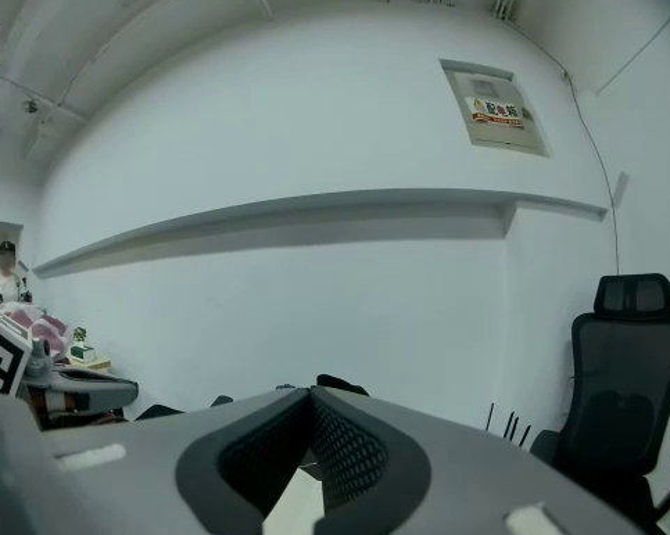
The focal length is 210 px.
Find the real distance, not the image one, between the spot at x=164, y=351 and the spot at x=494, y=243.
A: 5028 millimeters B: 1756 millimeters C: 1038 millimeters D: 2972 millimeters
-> B
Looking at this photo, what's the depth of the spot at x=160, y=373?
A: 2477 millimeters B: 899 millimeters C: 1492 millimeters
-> B
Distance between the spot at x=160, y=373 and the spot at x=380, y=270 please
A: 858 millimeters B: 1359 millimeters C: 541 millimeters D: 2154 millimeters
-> B
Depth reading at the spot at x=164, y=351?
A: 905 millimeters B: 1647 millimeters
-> A
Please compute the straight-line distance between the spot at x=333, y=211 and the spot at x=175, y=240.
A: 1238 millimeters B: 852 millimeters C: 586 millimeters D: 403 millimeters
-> B
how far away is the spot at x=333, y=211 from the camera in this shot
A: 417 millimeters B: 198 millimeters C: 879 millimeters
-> C
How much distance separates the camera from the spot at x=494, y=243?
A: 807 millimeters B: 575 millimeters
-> A
